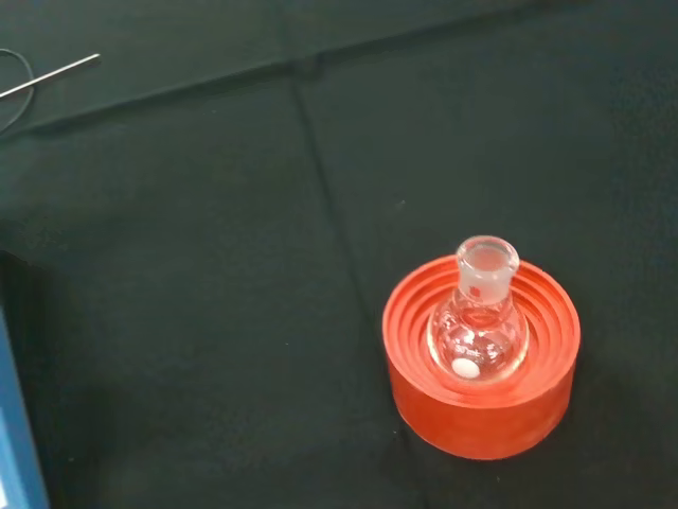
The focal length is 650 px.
Between the red ribbed stand at (482, 429) and the desk at (191, 264), the one lying at greater depth is the desk.
The distance between the lens and the hotplate stirrer at (15, 436) is 0.323 m.
The z-distance from the camera to the point at (279, 158) is 0.500 m.
